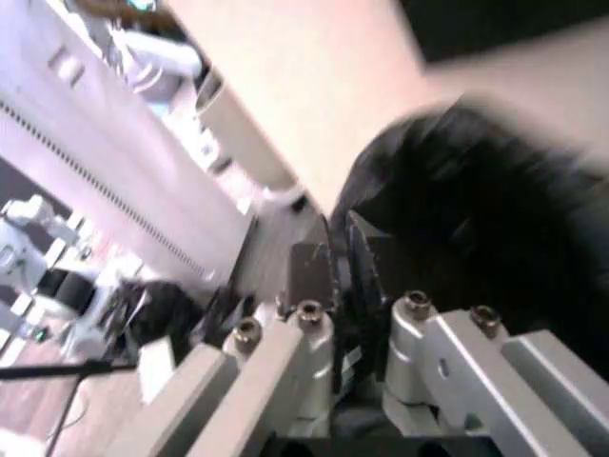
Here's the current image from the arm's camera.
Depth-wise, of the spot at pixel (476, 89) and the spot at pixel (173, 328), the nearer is the spot at pixel (476, 89).
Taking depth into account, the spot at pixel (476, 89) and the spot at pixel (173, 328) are 1234 millimetres apart.
